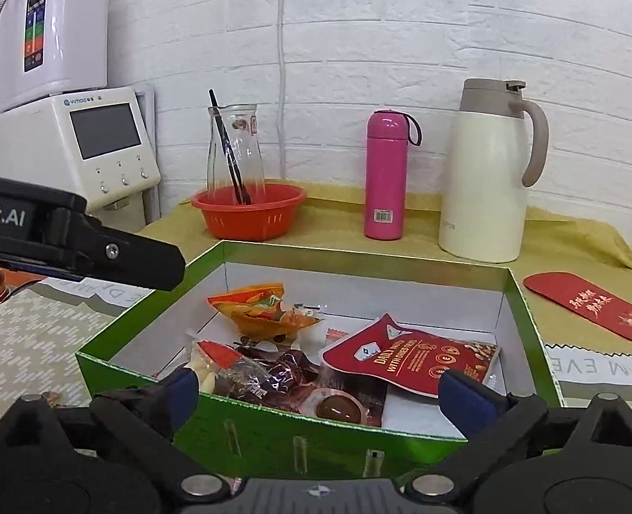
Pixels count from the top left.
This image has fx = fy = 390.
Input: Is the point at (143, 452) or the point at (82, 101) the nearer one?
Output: The point at (143, 452).
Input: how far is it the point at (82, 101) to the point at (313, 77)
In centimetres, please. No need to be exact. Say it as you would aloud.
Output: Forty-two centimetres.
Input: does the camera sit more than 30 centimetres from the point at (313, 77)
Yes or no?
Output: Yes.
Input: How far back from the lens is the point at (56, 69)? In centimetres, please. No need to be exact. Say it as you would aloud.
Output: Fifty-five centimetres.
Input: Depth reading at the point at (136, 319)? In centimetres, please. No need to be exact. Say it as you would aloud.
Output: Twenty-six centimetres.
